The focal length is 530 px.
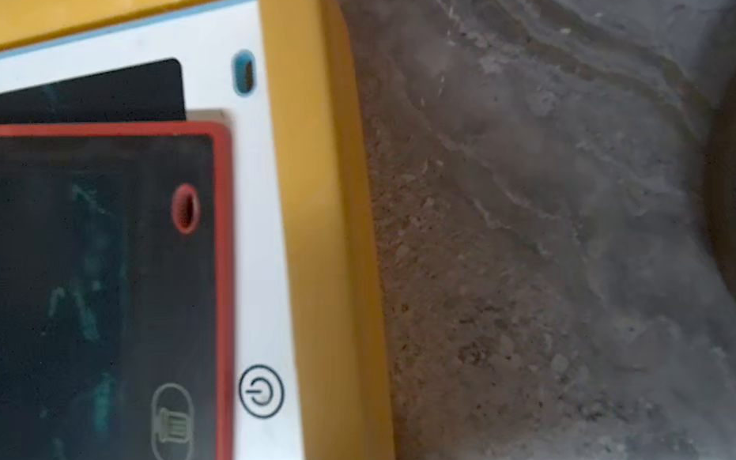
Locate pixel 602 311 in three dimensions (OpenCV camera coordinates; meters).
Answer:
(0.056, 0.018, 0.124)

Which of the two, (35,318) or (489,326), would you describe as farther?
(35,318)

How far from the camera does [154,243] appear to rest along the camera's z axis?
5.66 inches

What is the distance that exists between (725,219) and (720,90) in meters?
0.03

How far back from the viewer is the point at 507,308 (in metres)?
0.13

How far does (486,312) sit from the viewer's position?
5.17 inches

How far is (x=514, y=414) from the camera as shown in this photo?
0.425 ft

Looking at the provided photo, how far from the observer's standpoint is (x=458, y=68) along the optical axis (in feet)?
0.44

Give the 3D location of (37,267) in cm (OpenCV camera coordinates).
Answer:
(-9.4, 1.0, 15.3)

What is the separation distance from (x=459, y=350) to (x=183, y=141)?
8.8cm

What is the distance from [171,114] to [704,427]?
0.15 metres

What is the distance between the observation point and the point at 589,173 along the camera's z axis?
125 millimetres

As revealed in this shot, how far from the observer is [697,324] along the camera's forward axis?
11.8cm

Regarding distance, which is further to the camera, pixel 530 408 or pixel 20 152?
pixel 20 152

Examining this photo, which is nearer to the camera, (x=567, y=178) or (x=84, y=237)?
(x=567, y=178)

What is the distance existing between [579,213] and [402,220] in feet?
0.14

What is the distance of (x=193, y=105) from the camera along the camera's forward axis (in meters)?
0.14

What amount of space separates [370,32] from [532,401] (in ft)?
0.32

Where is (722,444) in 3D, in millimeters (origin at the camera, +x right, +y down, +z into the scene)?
(80, 45, 117)

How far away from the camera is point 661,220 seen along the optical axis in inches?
4.73
